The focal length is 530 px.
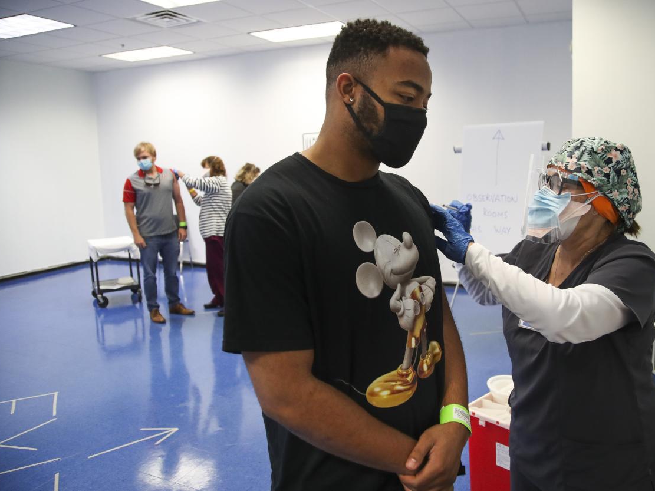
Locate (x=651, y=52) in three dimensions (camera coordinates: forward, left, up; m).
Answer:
(3.41, -2.12, 1.27)

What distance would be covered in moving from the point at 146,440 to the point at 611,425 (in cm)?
244

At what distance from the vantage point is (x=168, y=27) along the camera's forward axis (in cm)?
559

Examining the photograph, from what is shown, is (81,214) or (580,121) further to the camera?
(81,214)

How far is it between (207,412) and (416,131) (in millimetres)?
2686

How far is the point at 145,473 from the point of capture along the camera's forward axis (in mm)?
2617

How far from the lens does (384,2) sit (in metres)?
4.78

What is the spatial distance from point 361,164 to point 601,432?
94 cm

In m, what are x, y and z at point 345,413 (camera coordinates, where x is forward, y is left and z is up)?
(0.93, -0.03, -0.30)

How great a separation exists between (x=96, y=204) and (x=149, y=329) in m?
4.41

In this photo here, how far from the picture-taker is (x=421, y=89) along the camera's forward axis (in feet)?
3.45

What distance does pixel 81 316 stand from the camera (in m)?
5.52

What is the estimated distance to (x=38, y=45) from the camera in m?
6.36

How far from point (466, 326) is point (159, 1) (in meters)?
4.00

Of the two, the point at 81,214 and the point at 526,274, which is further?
the point at 81,214

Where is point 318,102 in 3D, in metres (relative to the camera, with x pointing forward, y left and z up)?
(6.73, 0.11, 1.83)

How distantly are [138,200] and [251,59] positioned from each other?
3.04 meters

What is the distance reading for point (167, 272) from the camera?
5.32 m

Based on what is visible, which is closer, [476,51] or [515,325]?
[515,325]

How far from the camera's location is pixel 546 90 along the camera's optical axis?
18.3 feet

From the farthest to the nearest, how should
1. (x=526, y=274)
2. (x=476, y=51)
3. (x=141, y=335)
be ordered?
(x=476, y=51)
(x=141, y=335)
(x=526, y=274)

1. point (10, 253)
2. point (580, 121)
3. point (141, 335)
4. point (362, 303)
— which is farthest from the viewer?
point (10, 253)

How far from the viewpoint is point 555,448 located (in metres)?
1.39
